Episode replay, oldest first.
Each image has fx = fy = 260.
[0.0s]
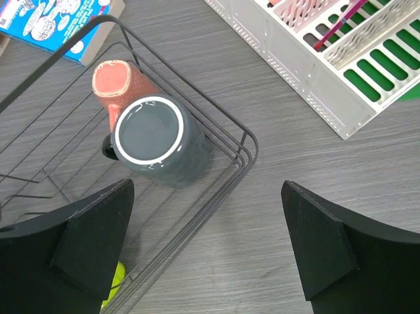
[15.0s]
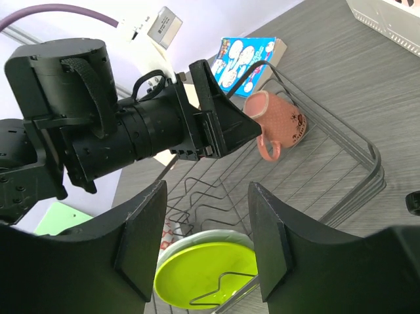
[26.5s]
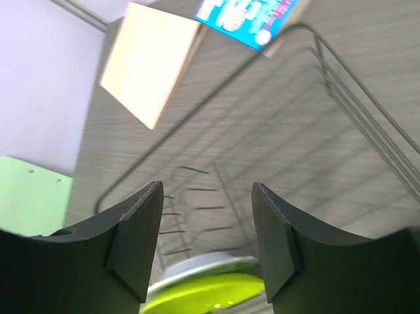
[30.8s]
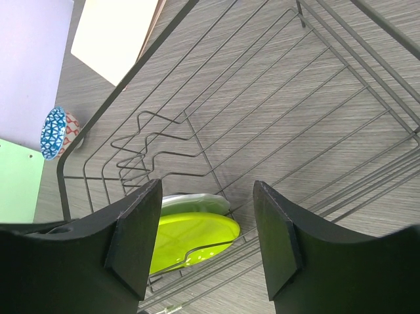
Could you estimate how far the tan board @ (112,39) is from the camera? 553mm
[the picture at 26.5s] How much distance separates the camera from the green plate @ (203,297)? 287mm
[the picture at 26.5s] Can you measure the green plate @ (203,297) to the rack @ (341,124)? 266mm
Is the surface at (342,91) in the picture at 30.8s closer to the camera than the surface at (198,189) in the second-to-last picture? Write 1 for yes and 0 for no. 1
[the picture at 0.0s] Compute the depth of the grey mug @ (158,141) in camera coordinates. 247mm
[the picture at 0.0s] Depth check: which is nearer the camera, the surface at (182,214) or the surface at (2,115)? the surface at (182,214)
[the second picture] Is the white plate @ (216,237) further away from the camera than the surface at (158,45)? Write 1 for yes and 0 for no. 1
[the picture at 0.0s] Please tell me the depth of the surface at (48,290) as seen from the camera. 74mm
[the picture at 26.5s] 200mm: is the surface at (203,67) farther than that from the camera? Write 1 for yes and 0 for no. 1
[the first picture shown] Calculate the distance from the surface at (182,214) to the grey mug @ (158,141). 128mm
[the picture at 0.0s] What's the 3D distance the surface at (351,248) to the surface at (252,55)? 353mm
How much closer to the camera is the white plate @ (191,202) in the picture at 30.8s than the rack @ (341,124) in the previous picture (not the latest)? 83mm
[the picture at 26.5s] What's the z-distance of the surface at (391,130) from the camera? 287mm
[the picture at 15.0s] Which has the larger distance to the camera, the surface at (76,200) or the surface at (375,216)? the surface at (76,200)
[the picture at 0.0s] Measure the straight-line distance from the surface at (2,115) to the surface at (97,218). 436mm
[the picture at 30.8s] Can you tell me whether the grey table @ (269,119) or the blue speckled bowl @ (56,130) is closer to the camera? the grey table
